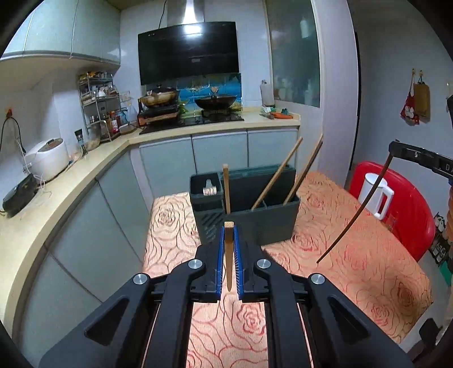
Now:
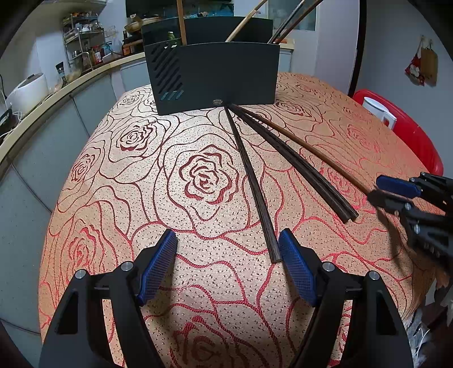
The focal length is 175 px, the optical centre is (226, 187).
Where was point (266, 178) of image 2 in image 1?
hidden
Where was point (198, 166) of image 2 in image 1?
[248, 312]
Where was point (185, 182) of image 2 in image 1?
[242, 323]
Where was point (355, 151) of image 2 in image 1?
[345, 278]
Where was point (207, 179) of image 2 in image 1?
[254, 321]
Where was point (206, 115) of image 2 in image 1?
hidden
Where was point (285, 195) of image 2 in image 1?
hidden
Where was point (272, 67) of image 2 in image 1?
[292, 218]
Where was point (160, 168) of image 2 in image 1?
[224, 312]
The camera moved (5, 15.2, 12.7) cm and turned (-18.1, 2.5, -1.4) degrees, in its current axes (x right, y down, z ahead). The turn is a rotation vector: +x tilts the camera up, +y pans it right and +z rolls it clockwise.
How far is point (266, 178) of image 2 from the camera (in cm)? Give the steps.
Match in image 1: hidden, so can't triangulate
Depth by eye ≈ 16.1 cm
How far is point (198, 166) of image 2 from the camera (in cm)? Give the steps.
Match in image 1: (248, 312)
Lens distortion: too large to triangulate
Depth by eye ≈ 17.4 cm
